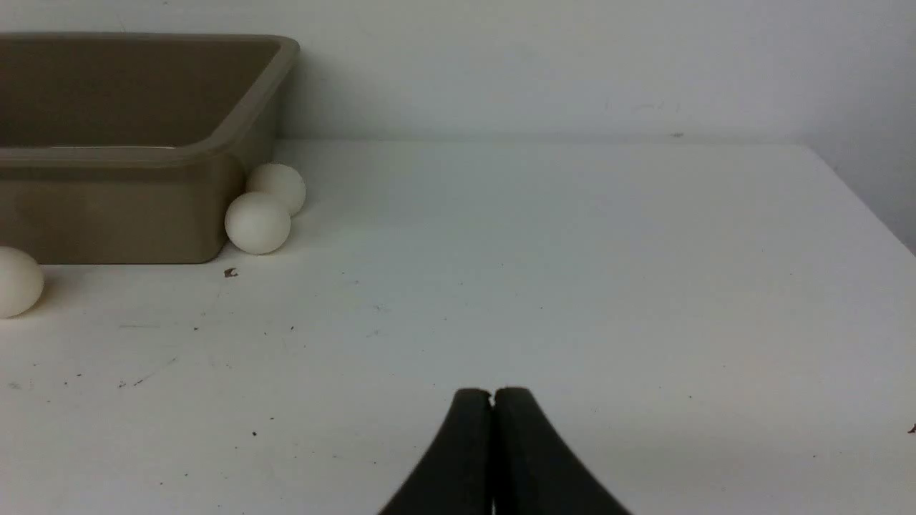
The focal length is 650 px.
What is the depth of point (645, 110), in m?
0.581
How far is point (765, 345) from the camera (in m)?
0.368
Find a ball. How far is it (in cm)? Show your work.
Pixel: (259, 222)
Opposite edges: (234, 200), (280, 245)
Apparent span = √((280 − 234)² + (245 − 200)²) = 64 px
True span ≈ 4.0 cm
Depth = focal length × true span ÷ apparent span = 650 × 4.0 ÷ 64 = 40.6 cm
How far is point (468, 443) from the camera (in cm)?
9.3
